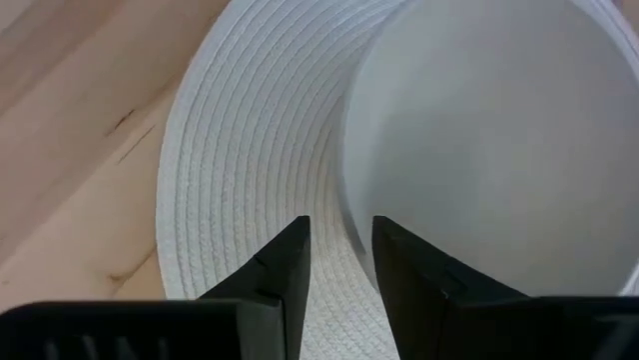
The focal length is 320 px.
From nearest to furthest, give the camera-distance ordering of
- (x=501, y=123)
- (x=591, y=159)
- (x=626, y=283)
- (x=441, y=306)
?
1. (x=441, y=306)
2. (x=626, y=283)
3. (x=591, y=159)
4. (x=501, y=123)

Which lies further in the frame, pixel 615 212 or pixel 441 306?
pixel 615 212

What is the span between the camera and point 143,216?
0.533ft

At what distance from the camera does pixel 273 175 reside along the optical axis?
17.5 centimetres

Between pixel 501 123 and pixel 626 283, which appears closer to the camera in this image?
pixel 626 283

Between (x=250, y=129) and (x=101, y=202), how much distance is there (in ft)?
0.27

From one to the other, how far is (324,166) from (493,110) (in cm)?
10.1

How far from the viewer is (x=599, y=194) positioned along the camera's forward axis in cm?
15.6

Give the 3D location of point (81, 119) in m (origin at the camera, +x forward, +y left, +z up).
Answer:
(0.157, 0.115, 0.030)

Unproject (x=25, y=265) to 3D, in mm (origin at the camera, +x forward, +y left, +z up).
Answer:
(151, 137, -40)

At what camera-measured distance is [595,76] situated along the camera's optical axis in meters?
0.15

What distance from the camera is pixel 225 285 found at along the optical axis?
64 mm

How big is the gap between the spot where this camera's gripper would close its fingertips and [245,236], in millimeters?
79

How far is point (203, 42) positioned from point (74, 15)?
6.1 cm

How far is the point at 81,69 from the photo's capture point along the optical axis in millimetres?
158

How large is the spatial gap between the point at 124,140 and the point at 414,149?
0.512 feet

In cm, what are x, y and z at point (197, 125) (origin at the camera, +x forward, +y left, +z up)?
(16.6, 6.2, 2.8)

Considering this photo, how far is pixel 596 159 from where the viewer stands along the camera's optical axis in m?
0.16

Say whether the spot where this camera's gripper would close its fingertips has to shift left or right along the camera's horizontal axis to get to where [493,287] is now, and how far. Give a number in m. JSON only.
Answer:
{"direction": "right", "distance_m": 0.023}

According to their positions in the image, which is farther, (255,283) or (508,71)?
(508,71)

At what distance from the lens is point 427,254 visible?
0.250 feet

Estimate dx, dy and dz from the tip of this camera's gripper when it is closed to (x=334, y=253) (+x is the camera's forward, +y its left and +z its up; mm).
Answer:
(72, 1, -22)

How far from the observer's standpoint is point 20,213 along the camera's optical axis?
0.495 ft

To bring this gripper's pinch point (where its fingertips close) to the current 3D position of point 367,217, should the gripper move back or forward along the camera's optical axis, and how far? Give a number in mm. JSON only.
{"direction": "forward", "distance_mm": 72}

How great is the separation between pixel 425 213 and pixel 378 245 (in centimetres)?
10.6

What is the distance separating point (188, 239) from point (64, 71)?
0.332 ft

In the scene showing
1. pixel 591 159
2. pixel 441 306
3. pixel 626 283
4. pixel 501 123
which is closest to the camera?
pixel 441 306
